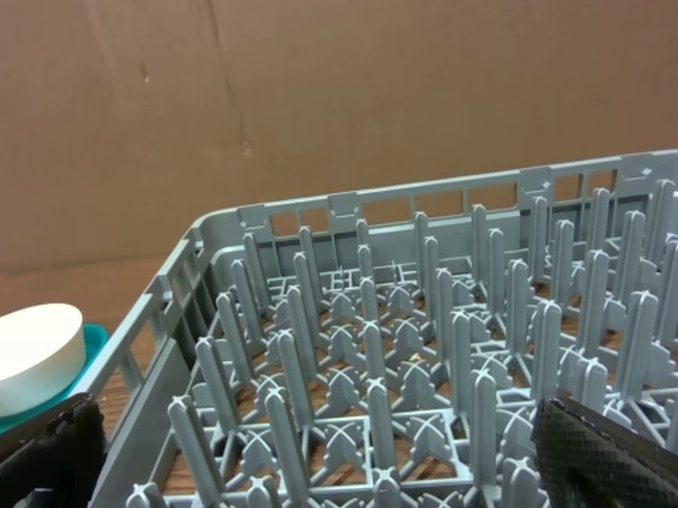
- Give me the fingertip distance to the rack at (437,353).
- 0.277m
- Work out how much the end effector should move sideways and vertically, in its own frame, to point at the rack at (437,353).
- right: 0.089m, down: 0.146m
